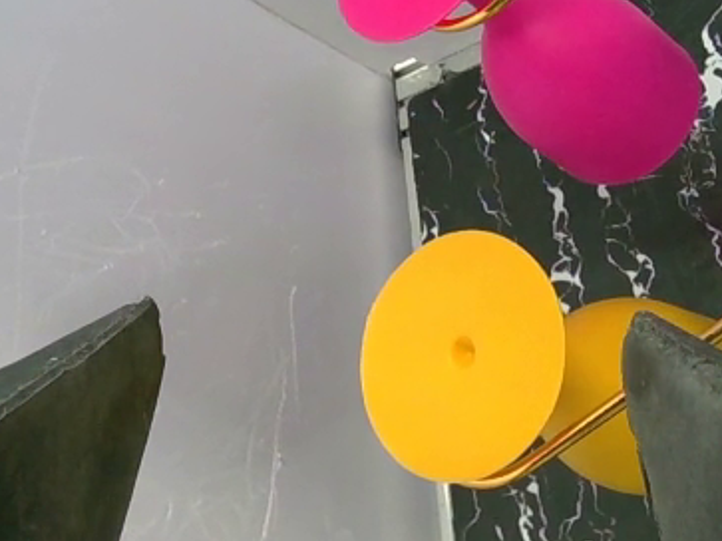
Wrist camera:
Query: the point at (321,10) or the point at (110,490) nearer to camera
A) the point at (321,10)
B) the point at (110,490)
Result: B
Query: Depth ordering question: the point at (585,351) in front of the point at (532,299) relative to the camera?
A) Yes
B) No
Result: B
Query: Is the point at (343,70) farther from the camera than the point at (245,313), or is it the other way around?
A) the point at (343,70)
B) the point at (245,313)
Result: A
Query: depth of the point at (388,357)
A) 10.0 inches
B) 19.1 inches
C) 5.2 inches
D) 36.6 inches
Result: A
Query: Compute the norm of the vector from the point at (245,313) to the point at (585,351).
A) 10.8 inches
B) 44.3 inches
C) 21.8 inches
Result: A
